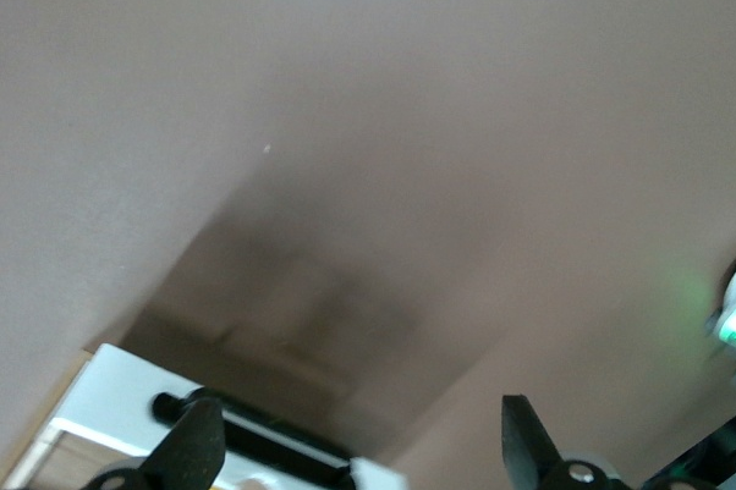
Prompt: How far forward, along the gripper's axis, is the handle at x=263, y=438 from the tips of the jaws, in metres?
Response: The handle at x=263, y=438: 0.233 metres.

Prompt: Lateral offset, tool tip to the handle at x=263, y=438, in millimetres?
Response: Roughly 101 millimetres left.

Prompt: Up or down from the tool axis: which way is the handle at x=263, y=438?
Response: It's down in the gripper's frame.

